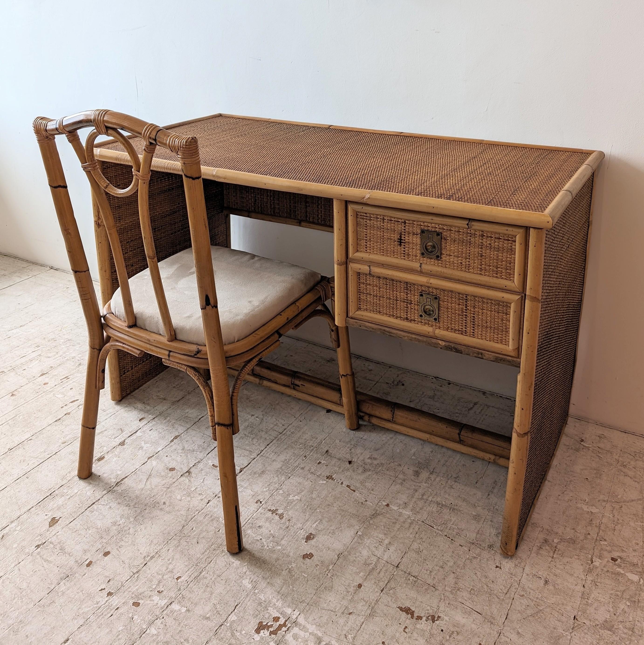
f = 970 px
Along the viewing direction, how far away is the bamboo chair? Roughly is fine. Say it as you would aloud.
two hundred centimetres
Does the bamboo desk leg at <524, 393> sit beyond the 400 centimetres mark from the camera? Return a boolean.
false
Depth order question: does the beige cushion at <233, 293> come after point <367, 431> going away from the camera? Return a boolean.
false
